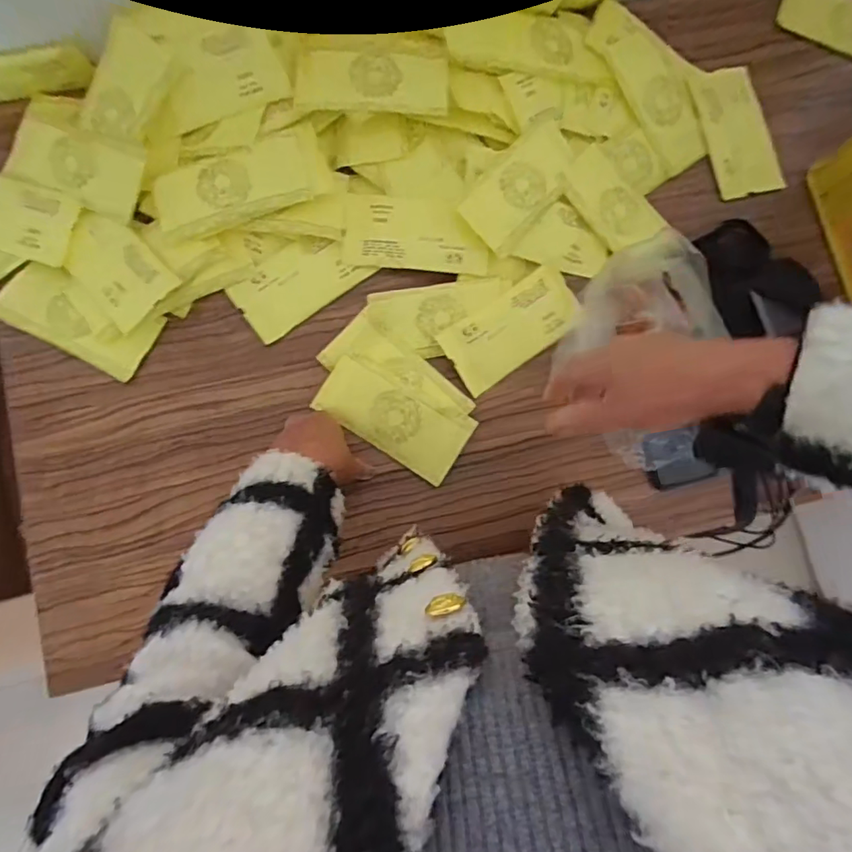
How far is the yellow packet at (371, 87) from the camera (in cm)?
61.7
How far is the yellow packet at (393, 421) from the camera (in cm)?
61.1
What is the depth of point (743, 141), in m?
0.707
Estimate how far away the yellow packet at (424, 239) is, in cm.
63.3
